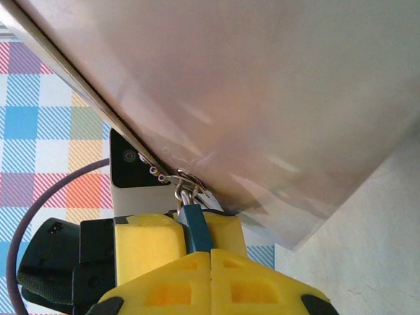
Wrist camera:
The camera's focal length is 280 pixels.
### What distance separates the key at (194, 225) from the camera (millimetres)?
Roughly 107 millimetres from the viewpoint.

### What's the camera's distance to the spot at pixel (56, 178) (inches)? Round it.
Around 28 inches.

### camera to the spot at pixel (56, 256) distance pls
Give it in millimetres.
The depth is 219 millimetres.

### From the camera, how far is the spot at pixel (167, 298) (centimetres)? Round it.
The camera is 7 centimetres from the spot at pixel (167, 298).

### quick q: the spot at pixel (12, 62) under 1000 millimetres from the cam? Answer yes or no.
Yes.

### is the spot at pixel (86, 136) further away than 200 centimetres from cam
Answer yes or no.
No.

